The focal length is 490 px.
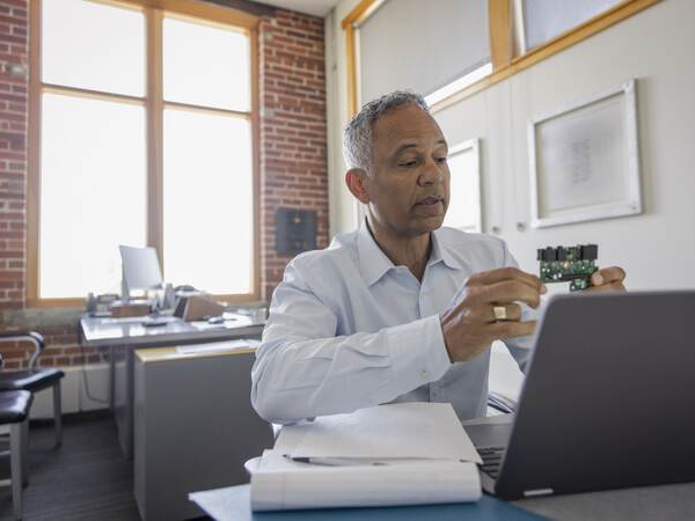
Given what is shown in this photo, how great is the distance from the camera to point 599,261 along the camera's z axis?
7.69 ft

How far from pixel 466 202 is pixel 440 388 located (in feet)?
7.76

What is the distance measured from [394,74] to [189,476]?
3.40 m

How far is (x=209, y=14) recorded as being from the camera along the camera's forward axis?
4.60m

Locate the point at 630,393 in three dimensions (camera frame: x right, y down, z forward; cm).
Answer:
(29, 14, 52)

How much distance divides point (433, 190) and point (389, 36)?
346 cm

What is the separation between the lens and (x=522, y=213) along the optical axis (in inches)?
112

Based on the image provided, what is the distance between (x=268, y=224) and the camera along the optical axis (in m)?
4.72

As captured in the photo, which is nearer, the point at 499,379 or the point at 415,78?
the point at 499,379

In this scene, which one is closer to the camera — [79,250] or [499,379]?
[499,379]

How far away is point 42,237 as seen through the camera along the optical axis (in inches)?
156

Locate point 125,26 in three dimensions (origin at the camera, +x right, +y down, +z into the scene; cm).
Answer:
(-198, -209, 437)

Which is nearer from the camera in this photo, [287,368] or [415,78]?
[287,368]

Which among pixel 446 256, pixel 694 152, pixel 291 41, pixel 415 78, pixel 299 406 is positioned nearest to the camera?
pixel 299 406

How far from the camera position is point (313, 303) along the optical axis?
1.14m

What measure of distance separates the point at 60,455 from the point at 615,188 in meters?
3.43

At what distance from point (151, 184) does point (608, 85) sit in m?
3.62

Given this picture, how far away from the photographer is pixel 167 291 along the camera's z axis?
3.61 metres

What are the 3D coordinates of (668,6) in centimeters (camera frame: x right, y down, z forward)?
(136, -108, 211)

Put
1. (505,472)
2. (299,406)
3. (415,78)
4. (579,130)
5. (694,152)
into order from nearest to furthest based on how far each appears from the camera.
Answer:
(505,472)
(299,406)
(694,152)
(579,130)
(415,78)

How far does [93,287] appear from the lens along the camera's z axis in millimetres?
4104

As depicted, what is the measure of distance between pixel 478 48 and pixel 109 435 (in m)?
3.61

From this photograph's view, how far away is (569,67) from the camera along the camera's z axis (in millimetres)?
2563
